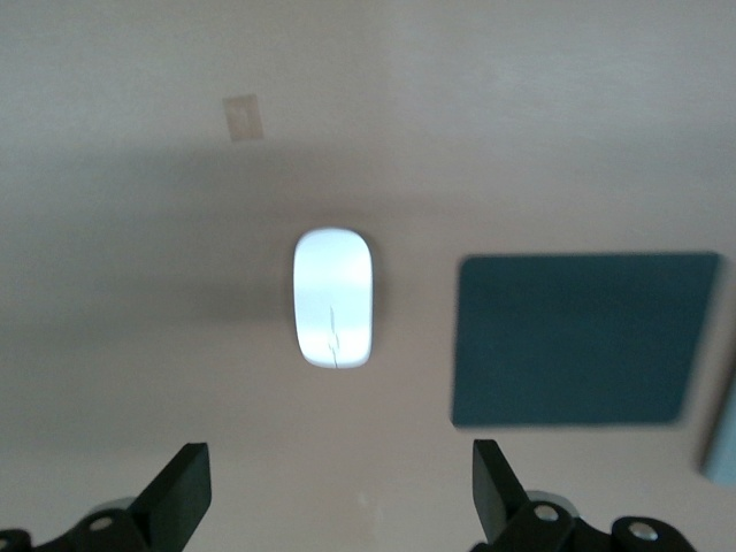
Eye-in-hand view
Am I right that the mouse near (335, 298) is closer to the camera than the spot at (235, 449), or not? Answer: yes
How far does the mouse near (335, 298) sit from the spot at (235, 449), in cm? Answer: roughly 18.1 centimeters
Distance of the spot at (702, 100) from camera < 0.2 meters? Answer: no
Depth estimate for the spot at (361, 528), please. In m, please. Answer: roughly 0.437 meters
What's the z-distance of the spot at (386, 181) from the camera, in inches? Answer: roughly 12.8 inches
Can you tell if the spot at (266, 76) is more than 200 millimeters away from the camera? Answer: yes
